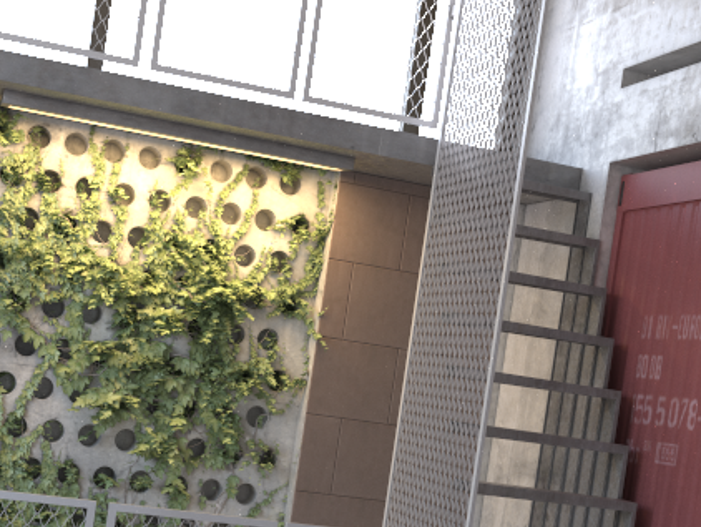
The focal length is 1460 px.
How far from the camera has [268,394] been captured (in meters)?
9.28

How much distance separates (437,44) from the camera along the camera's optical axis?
32.5 ft

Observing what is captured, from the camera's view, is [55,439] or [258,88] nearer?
[258,88]

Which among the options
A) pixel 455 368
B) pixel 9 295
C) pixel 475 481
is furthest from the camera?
pixel 9 295

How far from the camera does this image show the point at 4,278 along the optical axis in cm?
898

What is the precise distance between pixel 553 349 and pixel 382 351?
1.16 meters

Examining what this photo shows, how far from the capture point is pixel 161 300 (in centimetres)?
923

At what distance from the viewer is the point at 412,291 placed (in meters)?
9.57

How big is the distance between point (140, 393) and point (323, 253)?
4.89 ft

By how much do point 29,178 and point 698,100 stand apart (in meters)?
4.03

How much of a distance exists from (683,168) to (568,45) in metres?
1.87

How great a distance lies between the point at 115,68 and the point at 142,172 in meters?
0.65

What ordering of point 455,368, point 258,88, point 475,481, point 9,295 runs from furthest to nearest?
point 9,295 > point 258,88 > point 455,368 > point 475,481

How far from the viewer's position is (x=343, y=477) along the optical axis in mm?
9389

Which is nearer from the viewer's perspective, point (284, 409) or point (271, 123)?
point (271, 123)

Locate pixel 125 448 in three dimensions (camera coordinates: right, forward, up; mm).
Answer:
(-1452, 9376, -1193)

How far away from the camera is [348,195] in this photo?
373 inches

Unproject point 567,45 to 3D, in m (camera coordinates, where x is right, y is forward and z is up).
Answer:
(1.41, 9.63, 1.40)

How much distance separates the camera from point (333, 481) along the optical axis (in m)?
9.37

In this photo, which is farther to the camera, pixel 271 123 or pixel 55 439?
pixel 55 439

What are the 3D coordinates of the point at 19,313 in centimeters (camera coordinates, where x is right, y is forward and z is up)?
(-204, 904, -32)

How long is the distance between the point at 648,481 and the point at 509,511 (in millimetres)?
1610

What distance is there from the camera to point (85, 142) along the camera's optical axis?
9309mm
